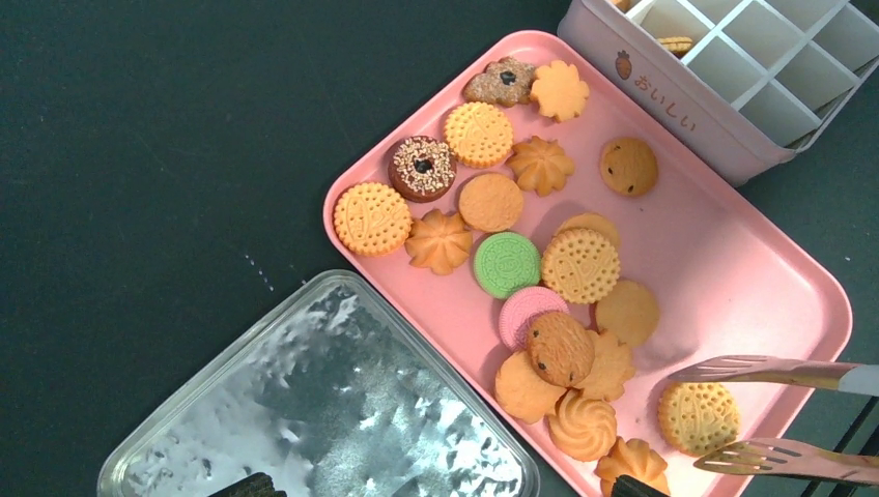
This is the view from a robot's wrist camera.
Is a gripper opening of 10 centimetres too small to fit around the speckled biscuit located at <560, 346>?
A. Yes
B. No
B. No

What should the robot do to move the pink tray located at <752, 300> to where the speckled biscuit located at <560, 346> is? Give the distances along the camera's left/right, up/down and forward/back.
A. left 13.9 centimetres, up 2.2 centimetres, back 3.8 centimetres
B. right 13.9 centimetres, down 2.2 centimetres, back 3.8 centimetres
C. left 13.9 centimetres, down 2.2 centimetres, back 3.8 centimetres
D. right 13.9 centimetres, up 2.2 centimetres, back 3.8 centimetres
C. left 13.9 centimetres, down 2.2 centimetres, back 3.8 centimetres

